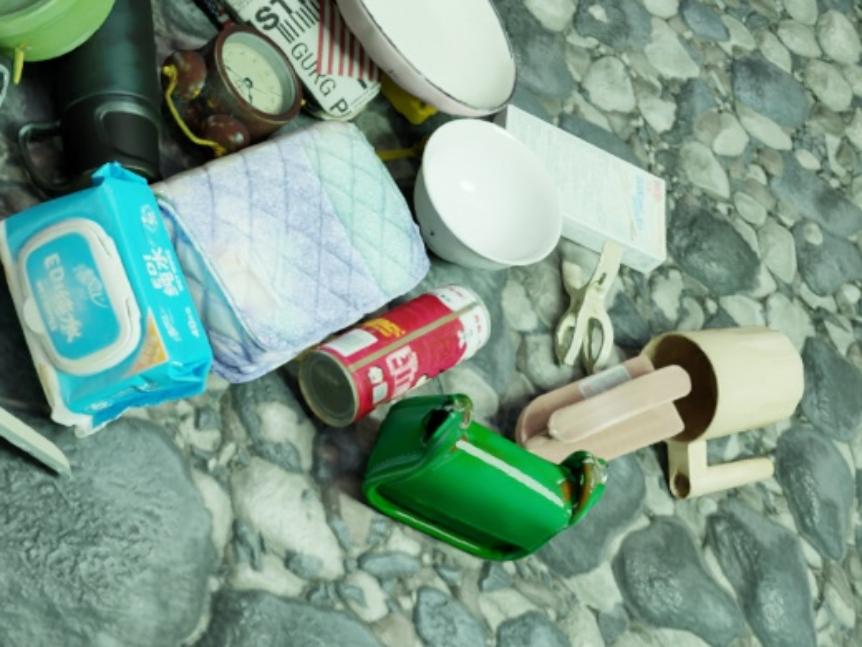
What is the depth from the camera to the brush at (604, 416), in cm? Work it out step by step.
Edges: (517, 442), (691, 381)
True size across the view: about 13.0 cm
Size in the image = sqrt((691 - 517)^2 + (442 - 381)^2) = 184 px
Focal length: about 1520 px
Distance from the camera = focal length * true size / size in the image = 1520 * 13.0 / 184 = 107.4 cm
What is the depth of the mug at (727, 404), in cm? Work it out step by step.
Edges: (722, 329), (722, 491)
True size across the view: about 12.2 cm
Size in the image = 491 - 329 = 162 px
Distance from the camera = focal length * true size / size in the image = 1520 * 12.2 / 162 = 114.5 cm
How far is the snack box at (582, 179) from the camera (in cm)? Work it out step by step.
Edges: (497, 122), (666, 207)
True size across the view: about 14.9 cm
Size in the image = sqrt((666 - 497)^2 + (207 - 122)^2) = 189 px
Distance from the camera = focal length * true size / size in the image = 1520 * 14.9 / 189 = 119.8 cm
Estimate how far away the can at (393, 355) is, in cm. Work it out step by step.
Edges: (303, 401), (485, 303)
True size across the view: about 13.6 cm
Size in the image = sqrt((485 - 303)^2 + (401 - 303)^2) = 207 px
Distance from the camera = focal length * true size / size in the image = 1520 * 13.6 / 207 = 99.9 cm
